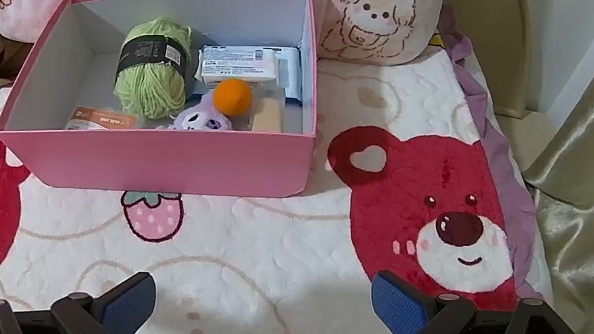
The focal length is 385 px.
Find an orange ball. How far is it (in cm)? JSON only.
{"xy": [233, 97], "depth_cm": 35.9}
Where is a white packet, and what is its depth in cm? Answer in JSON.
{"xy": [239, 65], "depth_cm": 38.5}
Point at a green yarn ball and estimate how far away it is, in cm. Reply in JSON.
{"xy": [153, 71], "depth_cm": 34.8}
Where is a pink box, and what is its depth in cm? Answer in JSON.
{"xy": [175, 163], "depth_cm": 31.0}
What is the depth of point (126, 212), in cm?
35.4
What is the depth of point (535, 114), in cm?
72.3
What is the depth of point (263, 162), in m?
0.301
